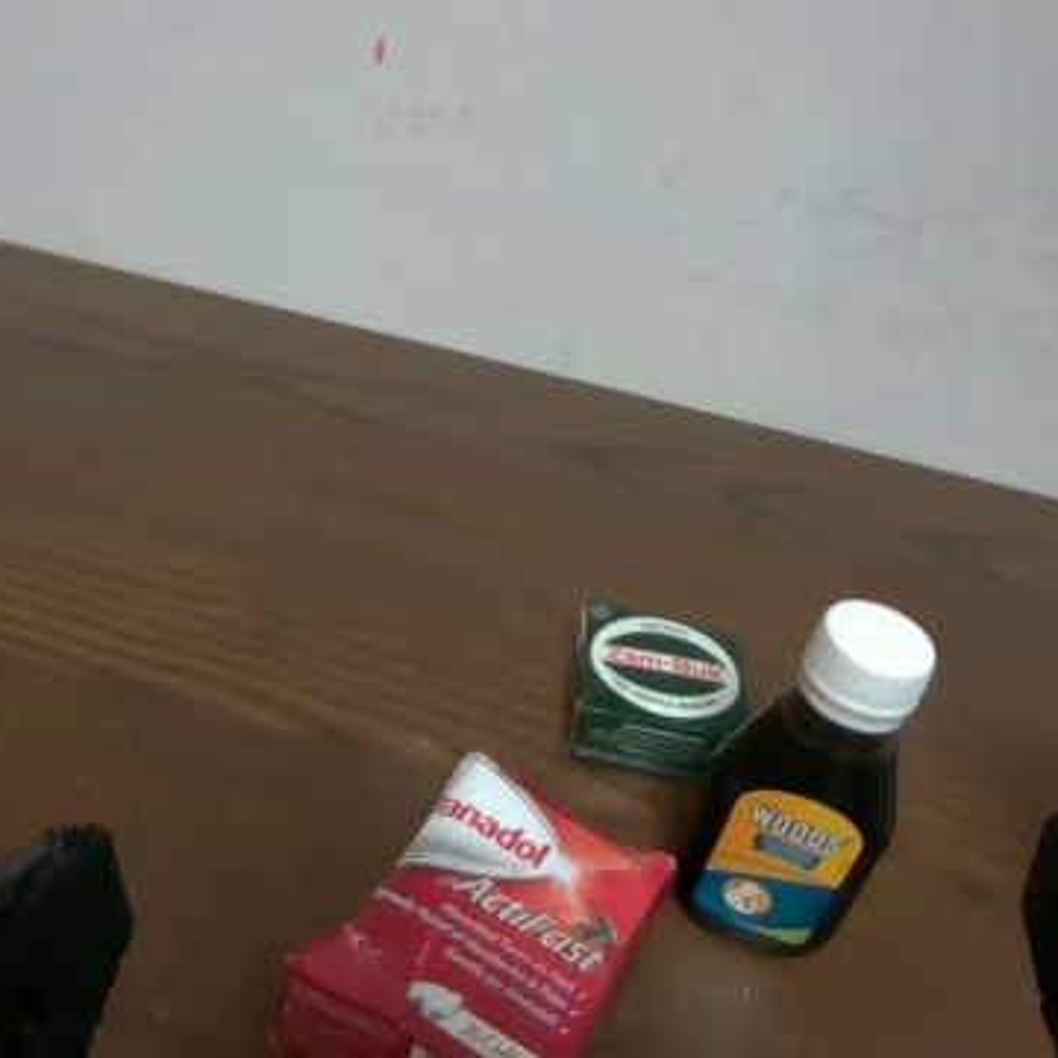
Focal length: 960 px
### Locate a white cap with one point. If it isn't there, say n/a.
(871, 665)

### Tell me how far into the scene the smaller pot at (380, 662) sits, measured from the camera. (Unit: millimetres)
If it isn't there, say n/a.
n/a

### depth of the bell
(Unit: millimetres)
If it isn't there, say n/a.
n/a

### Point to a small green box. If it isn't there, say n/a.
(662, 686)

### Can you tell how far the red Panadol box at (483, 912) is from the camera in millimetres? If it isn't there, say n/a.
The camera depth at the red Panadol box at (483, 912) is 235 mm.

